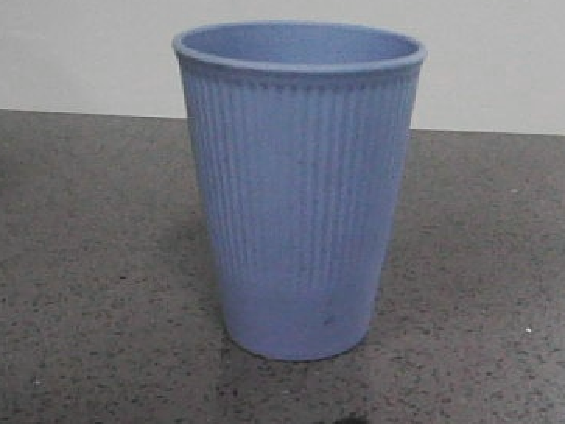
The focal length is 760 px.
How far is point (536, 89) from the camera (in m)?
0.540
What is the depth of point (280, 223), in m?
0.241
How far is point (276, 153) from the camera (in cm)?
22.8
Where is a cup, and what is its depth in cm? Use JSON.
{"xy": [298, 187], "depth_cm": 23.3}
